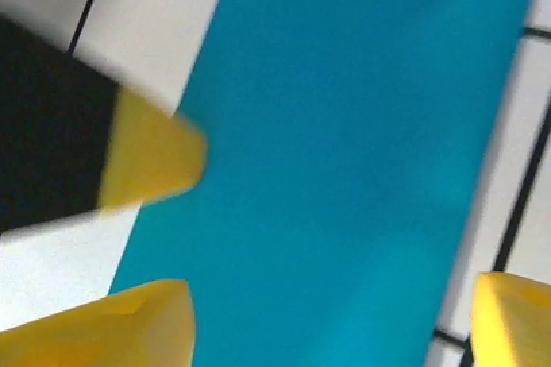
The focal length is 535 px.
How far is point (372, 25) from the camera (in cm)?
18.4
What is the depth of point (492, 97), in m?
0.171
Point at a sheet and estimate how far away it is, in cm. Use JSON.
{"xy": [386, 118], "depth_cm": 17.7}
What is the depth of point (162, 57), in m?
0.223
